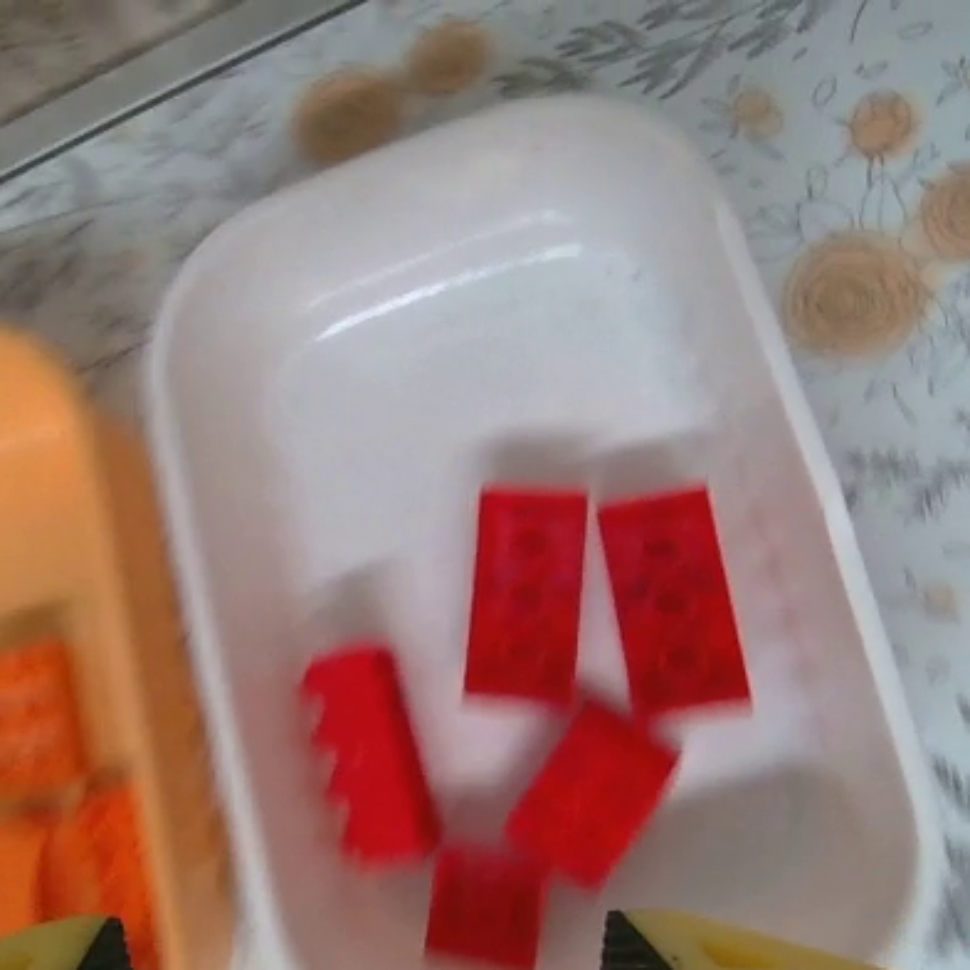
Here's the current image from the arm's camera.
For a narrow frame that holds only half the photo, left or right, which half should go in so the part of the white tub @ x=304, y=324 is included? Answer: left
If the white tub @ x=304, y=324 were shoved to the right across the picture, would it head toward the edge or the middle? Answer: the middle
